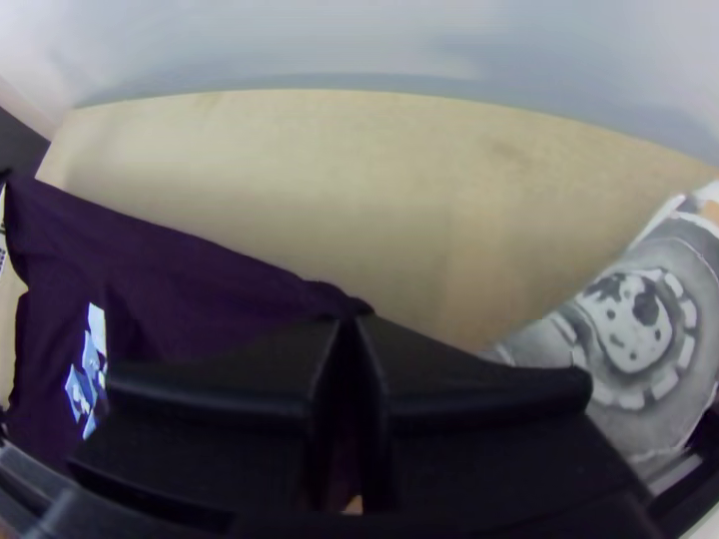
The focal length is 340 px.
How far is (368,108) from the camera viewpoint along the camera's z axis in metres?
0.25

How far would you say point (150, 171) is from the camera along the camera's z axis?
32.0 cm

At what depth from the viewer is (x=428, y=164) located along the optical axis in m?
0.22

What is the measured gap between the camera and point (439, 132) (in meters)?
0.23

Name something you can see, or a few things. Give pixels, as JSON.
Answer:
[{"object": "shirt", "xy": [161, 270]}]

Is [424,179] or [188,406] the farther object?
[424,179]

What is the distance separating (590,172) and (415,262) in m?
0.14

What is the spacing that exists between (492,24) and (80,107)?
81.1 cm

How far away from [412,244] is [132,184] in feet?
1.08

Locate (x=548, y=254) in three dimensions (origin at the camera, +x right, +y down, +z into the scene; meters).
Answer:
(0.115, -0.007, 0.186)

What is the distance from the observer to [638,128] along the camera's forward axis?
0.23 m

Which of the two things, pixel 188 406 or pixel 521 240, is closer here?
pixel 188 406

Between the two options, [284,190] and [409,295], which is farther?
[284,190]

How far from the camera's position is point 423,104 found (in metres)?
0.24

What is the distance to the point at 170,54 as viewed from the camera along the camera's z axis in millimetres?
330

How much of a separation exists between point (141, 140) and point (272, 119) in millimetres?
211

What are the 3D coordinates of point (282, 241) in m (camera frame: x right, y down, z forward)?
(-0.056, -0.020, 0.242)

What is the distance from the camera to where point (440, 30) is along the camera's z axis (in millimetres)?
224
